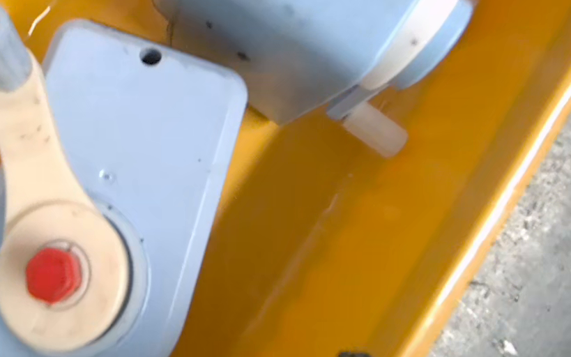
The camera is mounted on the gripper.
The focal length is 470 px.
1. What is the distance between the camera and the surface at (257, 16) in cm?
11.2 centimetres
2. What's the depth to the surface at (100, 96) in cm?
11.0 centimetres
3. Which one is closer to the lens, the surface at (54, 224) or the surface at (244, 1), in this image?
The surface at (54, 224)
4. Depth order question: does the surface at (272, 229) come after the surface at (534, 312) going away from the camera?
No
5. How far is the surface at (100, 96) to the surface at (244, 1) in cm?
4.1 centimetres
